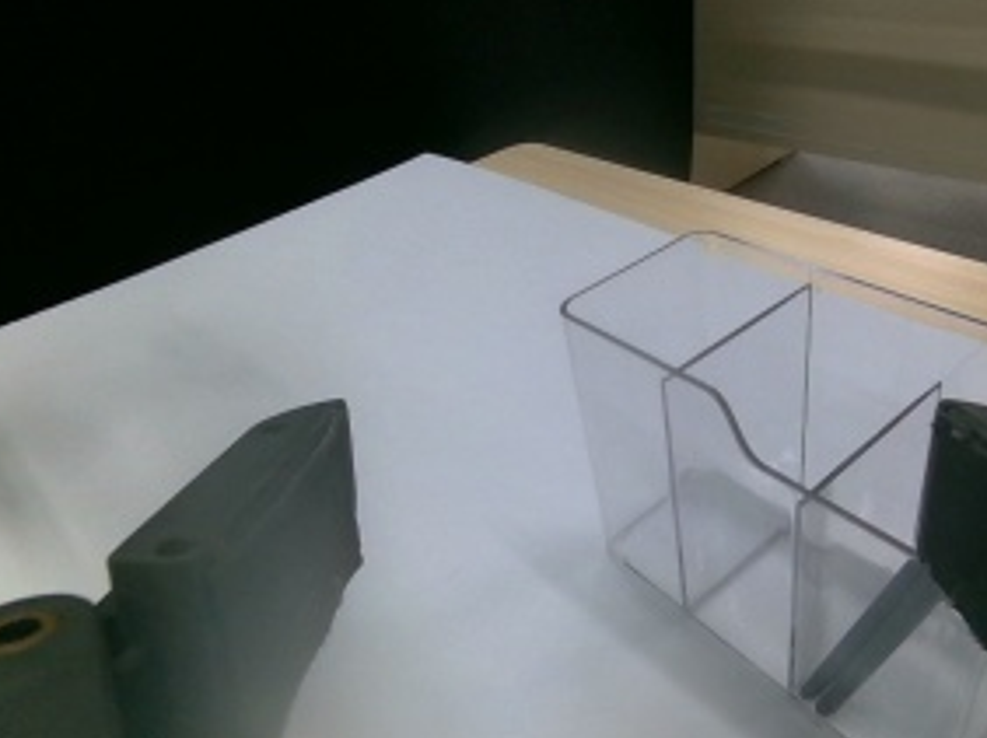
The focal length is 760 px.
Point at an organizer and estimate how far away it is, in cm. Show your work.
Position in the image: (768, 372)
Edge pixels: (738, 653), (863, 285)
Size in pixels = √((863 - 738)² + (653 - 285)²) = 389 px
Real size ≈ 11.1 cm
Distance from the camera = focal length × real size / size in pixels = 760 × 11.1 / 389 = 21.7 cm
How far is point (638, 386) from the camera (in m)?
0.198
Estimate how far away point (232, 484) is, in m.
0.074
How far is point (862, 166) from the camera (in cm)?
170.4
